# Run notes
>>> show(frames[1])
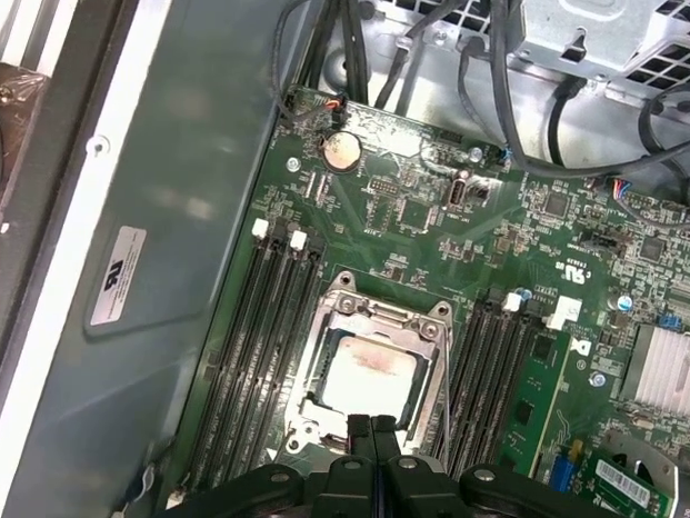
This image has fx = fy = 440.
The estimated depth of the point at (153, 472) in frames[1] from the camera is 22.0 centimeters.
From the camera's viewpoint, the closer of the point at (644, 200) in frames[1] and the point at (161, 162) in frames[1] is the point at (161, 162) in frames[1].
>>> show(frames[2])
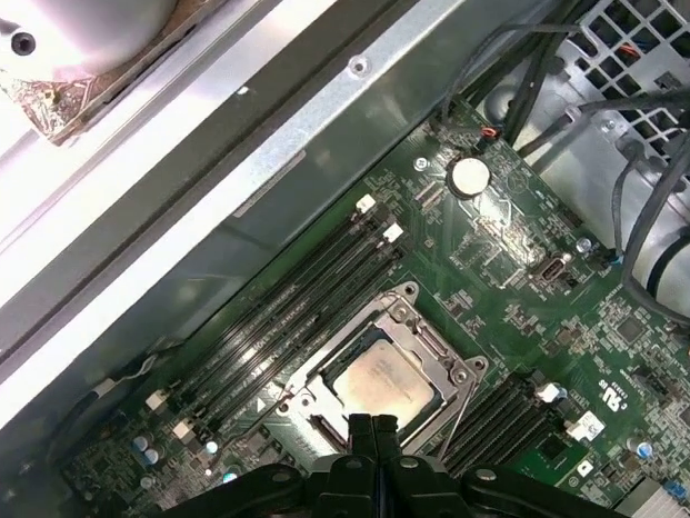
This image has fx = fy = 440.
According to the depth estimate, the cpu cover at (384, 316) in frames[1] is 23.5 centimeters from the camera.
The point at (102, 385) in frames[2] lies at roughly 19.5 centimeters from the camera.
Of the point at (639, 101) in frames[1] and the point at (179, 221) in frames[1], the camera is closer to the point at (179, 221) in frames[1].
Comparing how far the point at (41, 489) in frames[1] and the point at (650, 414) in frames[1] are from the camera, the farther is the point at (650, 414) in frames[1].
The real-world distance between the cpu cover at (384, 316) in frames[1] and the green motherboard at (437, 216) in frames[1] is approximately 6.2 centimeters.
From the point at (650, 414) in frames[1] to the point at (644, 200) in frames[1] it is 11.8 centimeters.
